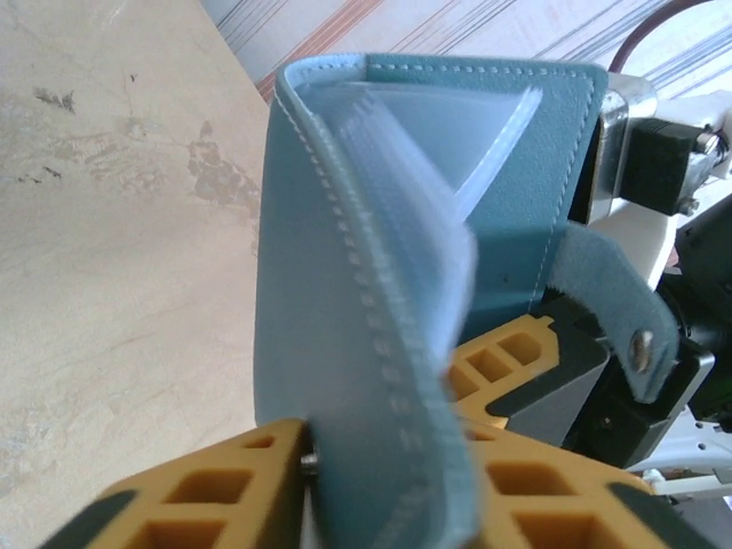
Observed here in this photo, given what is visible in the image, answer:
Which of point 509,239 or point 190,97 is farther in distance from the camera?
point 190,97

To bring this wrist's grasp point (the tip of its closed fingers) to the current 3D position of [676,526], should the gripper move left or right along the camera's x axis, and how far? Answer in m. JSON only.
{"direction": "right", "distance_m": 0.037}

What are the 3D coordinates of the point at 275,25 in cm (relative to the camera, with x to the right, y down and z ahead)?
(-13.1, -37.2, 66.9)

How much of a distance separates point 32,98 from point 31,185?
0.272 ft

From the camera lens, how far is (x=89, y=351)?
0.30 meters

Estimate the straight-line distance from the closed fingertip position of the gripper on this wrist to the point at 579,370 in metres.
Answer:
0.06

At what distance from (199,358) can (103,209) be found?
0.14 metres

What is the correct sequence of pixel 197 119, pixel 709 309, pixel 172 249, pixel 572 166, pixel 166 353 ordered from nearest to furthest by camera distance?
pixel 572 166 → pixel 709 309 → pixel 166 353 → pixel 172 249 → pixel 197 119

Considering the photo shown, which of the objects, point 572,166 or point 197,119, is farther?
point 197,119

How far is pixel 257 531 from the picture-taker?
0.06 metres

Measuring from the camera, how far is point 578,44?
56.8cm

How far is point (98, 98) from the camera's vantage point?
1.308ft

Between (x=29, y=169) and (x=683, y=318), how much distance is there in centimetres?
40.7

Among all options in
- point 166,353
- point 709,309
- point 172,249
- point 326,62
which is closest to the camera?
point 326,62

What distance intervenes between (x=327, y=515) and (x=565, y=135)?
11.9 cm

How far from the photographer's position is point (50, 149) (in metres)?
0.34

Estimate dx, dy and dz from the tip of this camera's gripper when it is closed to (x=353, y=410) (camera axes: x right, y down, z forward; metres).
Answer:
(-0.002, -0.012, -0.021)

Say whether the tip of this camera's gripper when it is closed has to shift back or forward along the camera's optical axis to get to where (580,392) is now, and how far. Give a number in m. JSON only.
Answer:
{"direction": "forward", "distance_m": 0.027}

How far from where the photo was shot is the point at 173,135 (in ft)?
1.50

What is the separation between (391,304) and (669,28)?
672mm

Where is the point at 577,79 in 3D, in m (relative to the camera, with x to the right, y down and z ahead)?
(0.062, -0.055, 0.127)

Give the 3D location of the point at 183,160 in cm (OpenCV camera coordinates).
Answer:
(-18.2, -11.3, 45.4)

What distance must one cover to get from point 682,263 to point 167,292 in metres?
0.35

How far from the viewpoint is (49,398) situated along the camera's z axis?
10.57 inches

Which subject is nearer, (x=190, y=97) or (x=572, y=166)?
(x=572, y=166)

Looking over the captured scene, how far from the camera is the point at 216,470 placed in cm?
7.1

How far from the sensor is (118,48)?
447 millimetres
